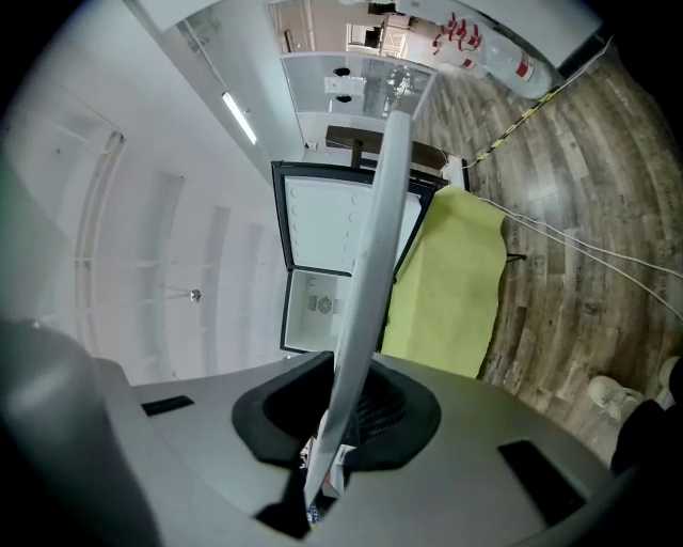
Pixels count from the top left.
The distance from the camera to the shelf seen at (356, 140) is 47.9 inches.
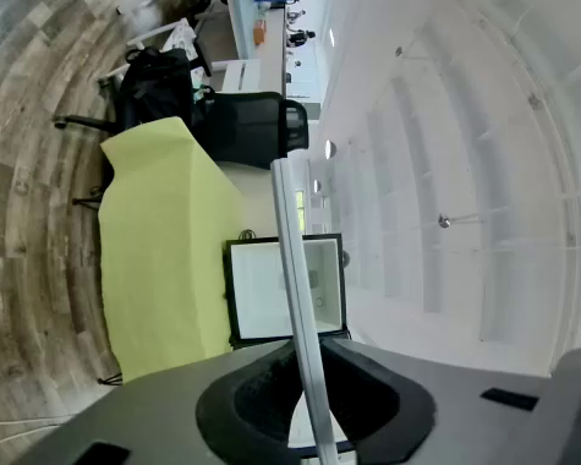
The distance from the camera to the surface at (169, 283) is 18.4 inches.
